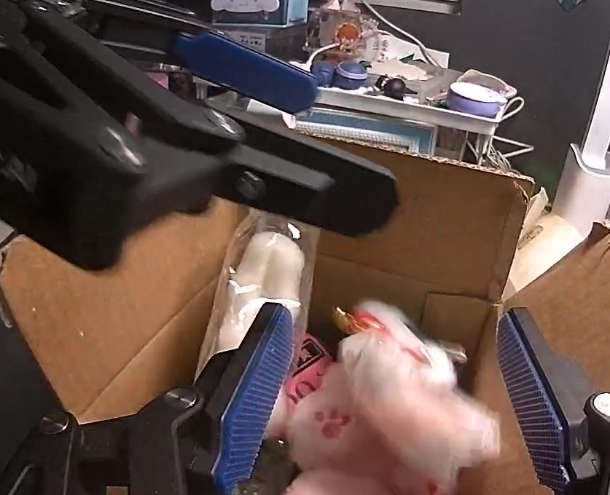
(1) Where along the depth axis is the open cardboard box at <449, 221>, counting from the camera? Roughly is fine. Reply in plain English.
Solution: From where the picture was taken, the open cardboard box at <449, 221> is about 201 mm away.
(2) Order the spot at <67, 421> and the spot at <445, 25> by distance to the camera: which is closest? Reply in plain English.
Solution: Comparing how far the spot at <67, 421> and the spot at <445, 25> are from the camera, the nearer is the spot at <67, 421>.
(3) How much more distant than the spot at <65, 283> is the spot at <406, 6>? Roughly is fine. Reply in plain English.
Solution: How much farther the spot at <406, 6> is than the spot at <65, 283> from the camera: 381 mm.
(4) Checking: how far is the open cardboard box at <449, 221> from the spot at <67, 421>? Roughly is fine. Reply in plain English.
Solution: As the crow flies, the open cardboard box at <449, 221> to the spot at <67, 421> is 177 mm.
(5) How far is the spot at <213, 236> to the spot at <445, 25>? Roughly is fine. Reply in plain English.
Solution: Going straight from the spot at <213, 236> to the spot at <445, 25> covers 435 mm.
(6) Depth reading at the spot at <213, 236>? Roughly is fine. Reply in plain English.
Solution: The spot at <213, 236> is at a depth of 219 mm.
